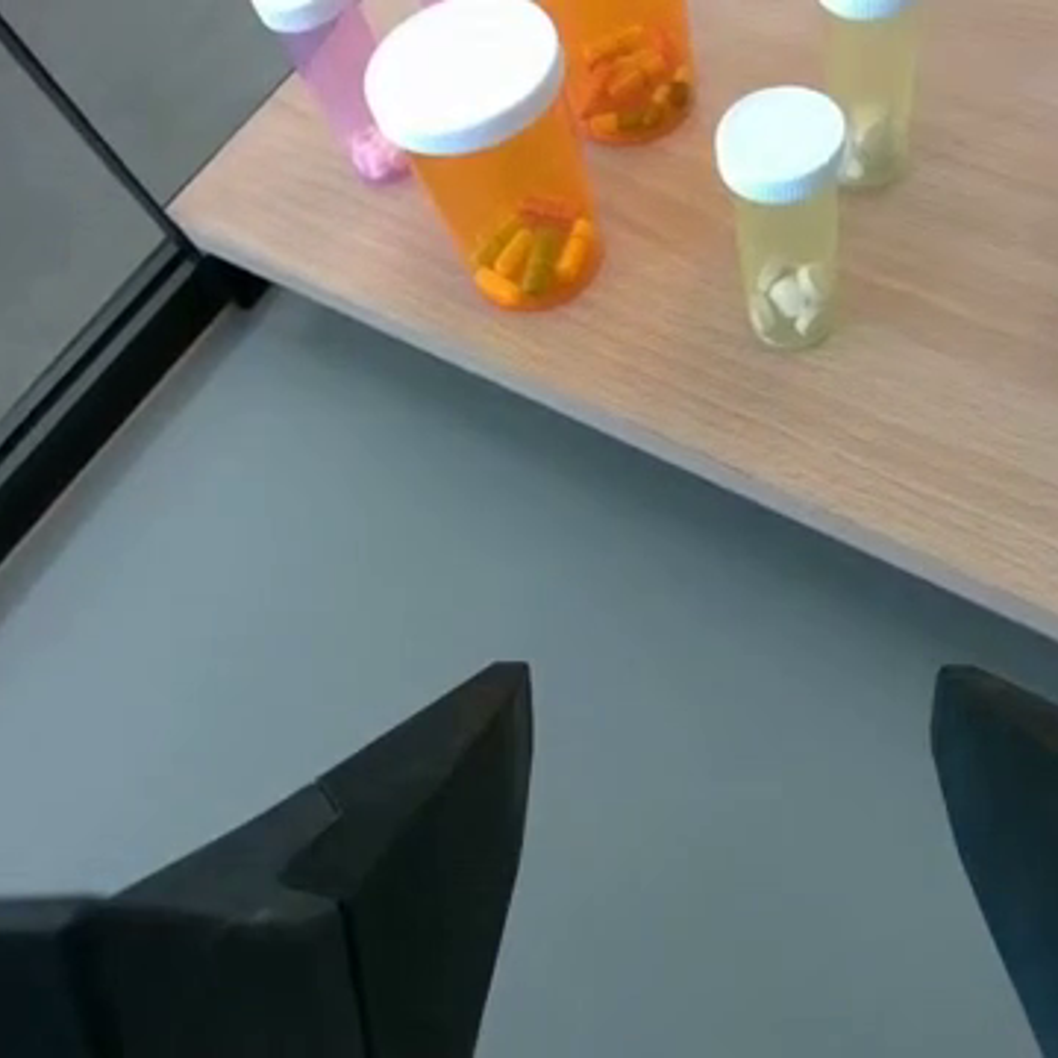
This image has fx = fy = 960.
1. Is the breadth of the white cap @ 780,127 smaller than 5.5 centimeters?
yes
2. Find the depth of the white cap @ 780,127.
approximately 7.5 inches
